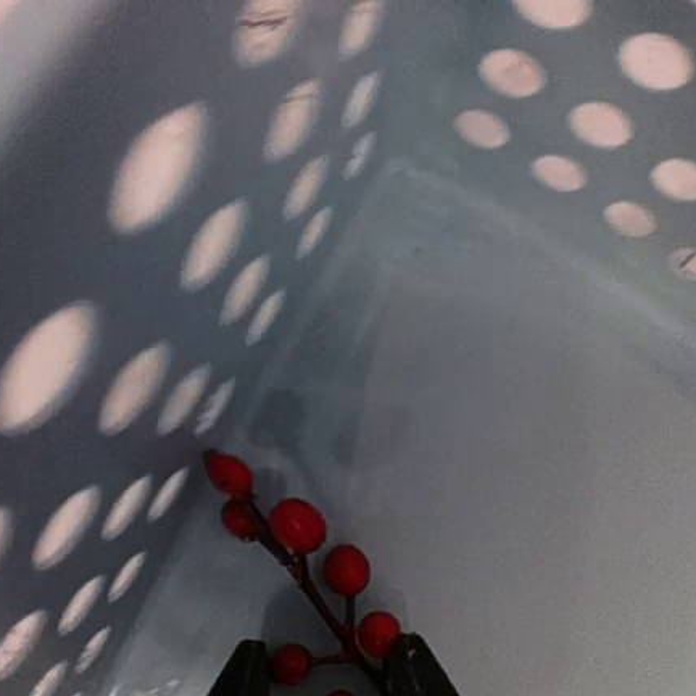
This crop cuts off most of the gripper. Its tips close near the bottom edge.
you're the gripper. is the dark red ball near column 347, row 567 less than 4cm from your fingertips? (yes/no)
Yes
